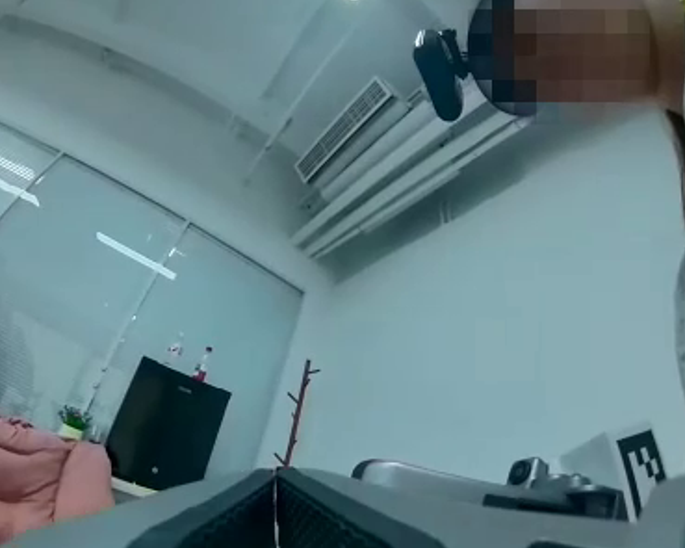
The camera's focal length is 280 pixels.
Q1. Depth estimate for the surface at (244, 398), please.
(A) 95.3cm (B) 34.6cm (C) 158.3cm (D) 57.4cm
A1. C

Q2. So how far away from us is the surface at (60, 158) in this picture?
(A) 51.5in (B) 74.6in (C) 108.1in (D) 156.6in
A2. A

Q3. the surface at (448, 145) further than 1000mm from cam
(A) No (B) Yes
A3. B

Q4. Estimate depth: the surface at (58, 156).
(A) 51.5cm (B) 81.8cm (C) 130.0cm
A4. C

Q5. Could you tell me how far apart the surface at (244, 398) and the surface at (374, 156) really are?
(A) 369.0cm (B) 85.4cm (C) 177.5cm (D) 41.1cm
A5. C

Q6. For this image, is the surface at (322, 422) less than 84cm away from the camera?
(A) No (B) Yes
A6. A

